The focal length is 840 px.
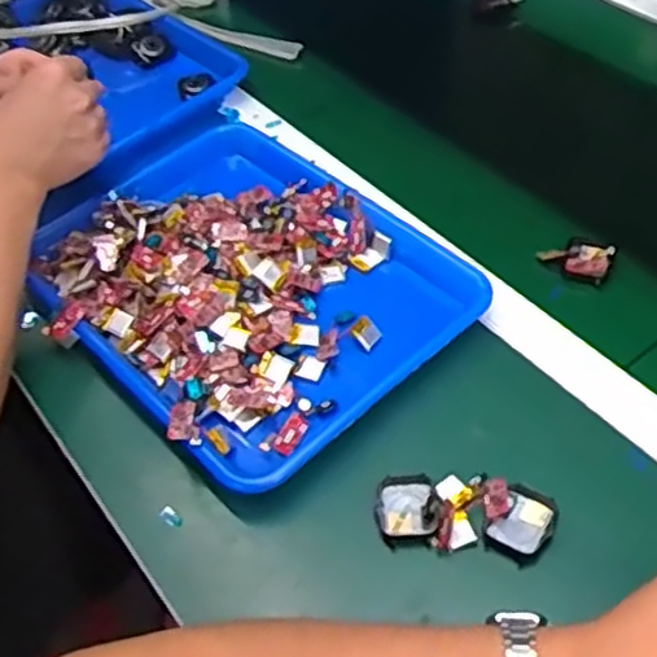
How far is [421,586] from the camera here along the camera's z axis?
0.511 meters

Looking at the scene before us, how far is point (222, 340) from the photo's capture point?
0.619 meters

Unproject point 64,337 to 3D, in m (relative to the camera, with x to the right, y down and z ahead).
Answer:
(-0.196, 0.007, 0.630)

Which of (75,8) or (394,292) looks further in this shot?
(75,8)

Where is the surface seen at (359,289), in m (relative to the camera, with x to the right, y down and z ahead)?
(0.024, -0.031, 0.660)

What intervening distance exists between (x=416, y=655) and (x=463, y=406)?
19.5cm

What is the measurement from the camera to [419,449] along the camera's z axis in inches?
21.84

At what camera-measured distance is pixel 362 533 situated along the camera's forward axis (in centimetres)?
52.7

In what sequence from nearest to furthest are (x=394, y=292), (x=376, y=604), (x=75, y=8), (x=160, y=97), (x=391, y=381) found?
(x=376, y=604) → (x=391, y=381) → (x=394, y=292) → (x=160, y=97) → (x=75, y=8)

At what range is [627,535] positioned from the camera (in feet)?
1.683

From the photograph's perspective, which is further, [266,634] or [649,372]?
[649,372]

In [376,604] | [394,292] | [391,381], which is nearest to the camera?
[376,604]

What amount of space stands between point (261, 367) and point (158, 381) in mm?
82

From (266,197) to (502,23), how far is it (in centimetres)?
39.9

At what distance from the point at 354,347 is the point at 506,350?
108mm

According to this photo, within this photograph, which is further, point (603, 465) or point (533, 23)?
point (533, 23)

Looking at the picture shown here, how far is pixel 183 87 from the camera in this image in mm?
833

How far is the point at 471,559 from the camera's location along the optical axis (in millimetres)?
513

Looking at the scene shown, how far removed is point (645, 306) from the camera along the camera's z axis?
2.027 feet

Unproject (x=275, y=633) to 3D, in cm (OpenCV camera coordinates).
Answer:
(-2.7, 15.5, 43.5)

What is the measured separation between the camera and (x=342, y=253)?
0.676 m

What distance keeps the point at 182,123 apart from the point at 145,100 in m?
0.089

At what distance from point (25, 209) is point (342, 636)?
36.9cm
